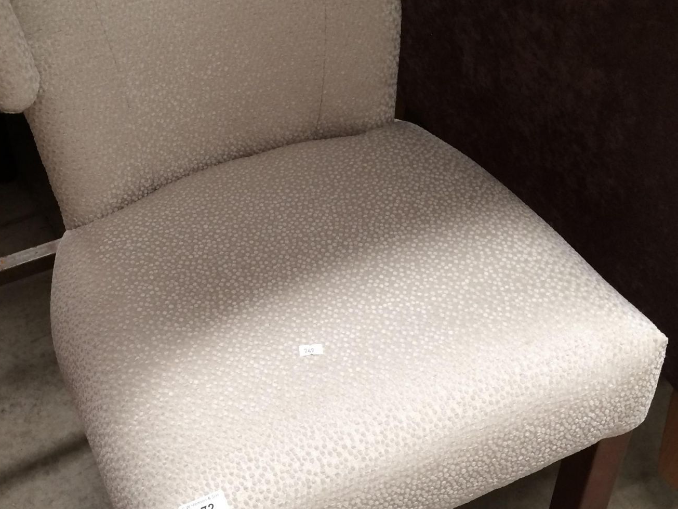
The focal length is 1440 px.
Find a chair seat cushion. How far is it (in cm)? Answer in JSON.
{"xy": [381, 382], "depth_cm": 134.8}
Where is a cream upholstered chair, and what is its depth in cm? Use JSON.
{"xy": [280, 207], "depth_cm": 152.3}
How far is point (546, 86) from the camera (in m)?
1.743
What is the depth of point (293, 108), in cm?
158.4
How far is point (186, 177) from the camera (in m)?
1.571
